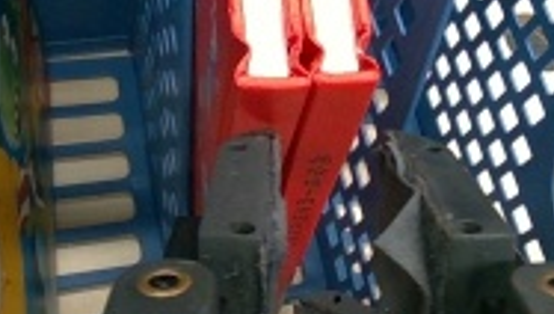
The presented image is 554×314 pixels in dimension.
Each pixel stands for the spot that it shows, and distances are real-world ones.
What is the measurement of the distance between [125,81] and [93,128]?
0.115ft

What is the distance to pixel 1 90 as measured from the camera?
0.753 feet

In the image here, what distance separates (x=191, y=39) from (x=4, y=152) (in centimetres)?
8.9

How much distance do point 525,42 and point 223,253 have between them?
256mm

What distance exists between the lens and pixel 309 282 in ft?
1.11

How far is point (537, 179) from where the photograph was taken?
0.29 metres

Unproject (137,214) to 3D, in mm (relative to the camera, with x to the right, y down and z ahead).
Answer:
(-73, 30, 339)

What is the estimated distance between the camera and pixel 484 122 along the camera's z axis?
0.36 meters

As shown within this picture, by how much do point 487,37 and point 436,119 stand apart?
0.07m

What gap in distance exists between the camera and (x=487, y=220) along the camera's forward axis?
3.24 inches

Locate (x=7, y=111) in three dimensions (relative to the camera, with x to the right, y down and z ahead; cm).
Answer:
(-10.0, -1.7, 23.7)

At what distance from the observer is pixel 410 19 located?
235mm

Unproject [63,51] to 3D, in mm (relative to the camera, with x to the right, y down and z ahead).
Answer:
(-122, -60, 366)

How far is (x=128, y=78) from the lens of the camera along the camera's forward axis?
0.37 m

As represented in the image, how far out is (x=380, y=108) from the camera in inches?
10.22

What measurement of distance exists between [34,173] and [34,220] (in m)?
0.02

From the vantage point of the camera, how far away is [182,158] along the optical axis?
232mm
